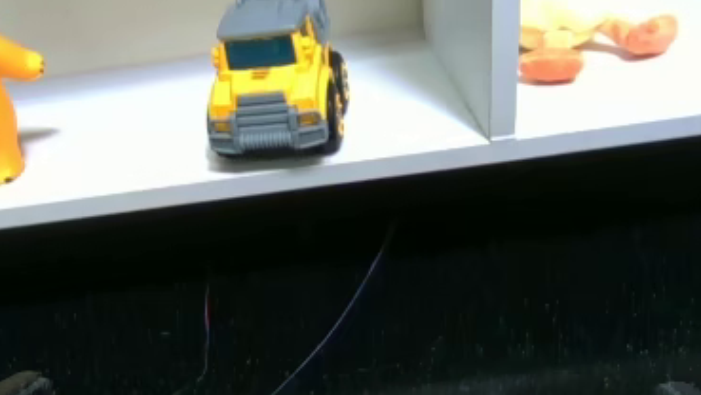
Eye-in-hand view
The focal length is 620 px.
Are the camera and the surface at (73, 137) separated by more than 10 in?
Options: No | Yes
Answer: Yes
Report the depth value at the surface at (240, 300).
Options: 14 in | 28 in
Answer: 14 in
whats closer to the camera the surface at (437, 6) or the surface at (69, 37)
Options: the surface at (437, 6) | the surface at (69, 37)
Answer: the surface at (437, 6)
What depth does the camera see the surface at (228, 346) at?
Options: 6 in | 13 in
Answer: 13 in
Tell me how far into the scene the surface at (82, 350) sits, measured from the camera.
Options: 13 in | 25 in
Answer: 13 in
